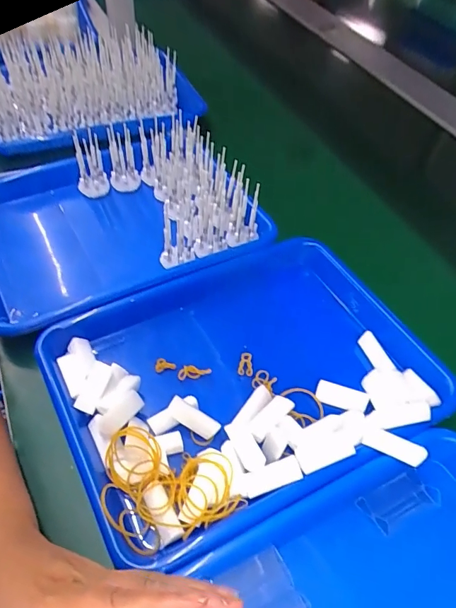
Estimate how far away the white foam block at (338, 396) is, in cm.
39.6
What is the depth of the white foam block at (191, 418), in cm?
37.2
